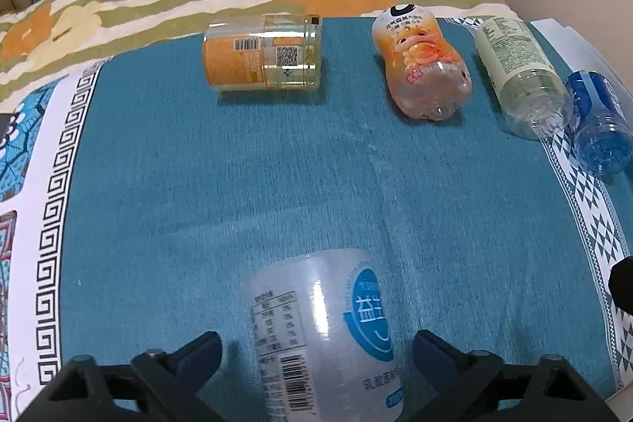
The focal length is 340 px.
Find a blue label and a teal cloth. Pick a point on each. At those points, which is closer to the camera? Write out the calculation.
Blue label: pixel (367, 321), depth ~ 12.5 cm
Teal cloth: pixel (195, 188), depth ~ 20.9 cm
Comparison: 12.5 < 20.9
Answer: blue label
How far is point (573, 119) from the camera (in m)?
0.218
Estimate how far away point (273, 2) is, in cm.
55.7
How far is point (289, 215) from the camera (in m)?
0.204
